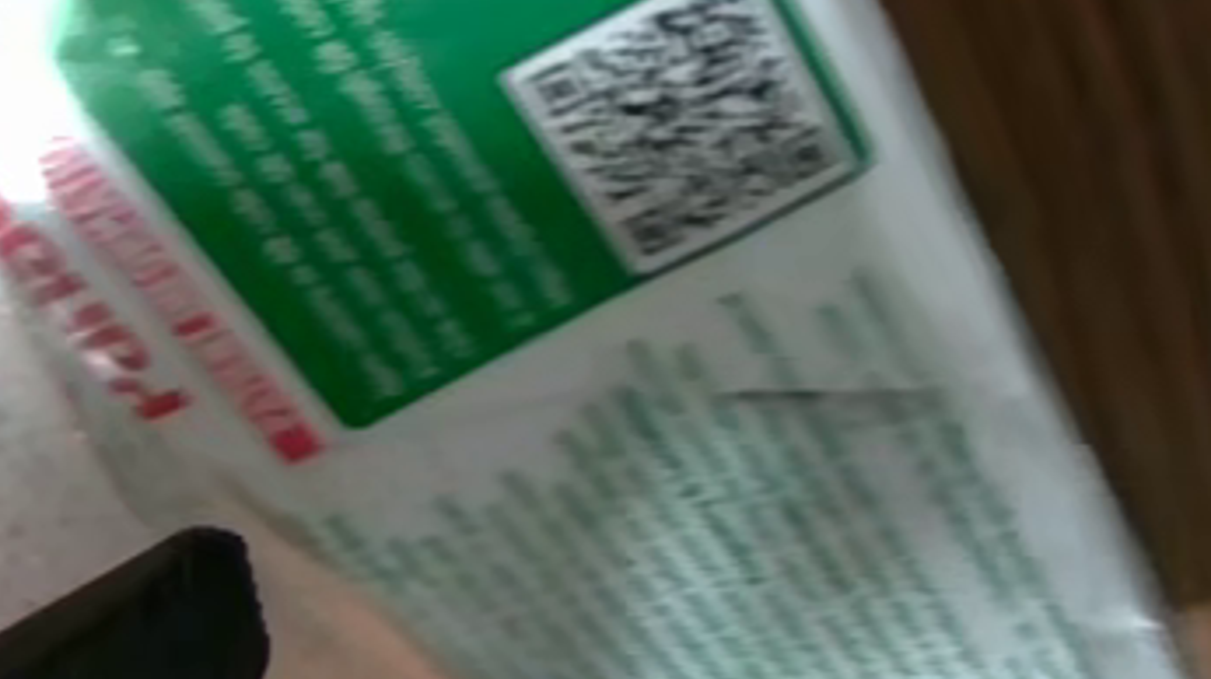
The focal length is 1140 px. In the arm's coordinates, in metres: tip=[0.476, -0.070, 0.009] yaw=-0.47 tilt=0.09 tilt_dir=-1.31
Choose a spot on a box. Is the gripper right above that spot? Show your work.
Box: at (425, 75)
Going straight down, the gripper lands at: (736, 582)
Gap right in the picture ≈ -0.017 m
Gap up in the picture ≈ 0.052 m
Picture right, in the arm's axes = (cos(yaw), sin(yaw)) = (cos(-0.47), sin(-0.47)) = (0.892, -0.453)
Picture up, in the arm's axes = (-sin(yaw), cos(yaw)) = (0.453, 0.892)
Move = gap right × picture right + gap up × picture up = -0.017 × (0.892, -0.453) + 0.052 × (0.453, 0.892) = (0.008, 0.054) m
Target = tip + move = (0.476, -0.070) + (0.008, 0.054) = (0.484, -0.016) m
Length of the move = √(0.008² + 0.054²) = 0.055 m
Lined up (within 0.02 m)? 0.055 ≥ 0.02, so no
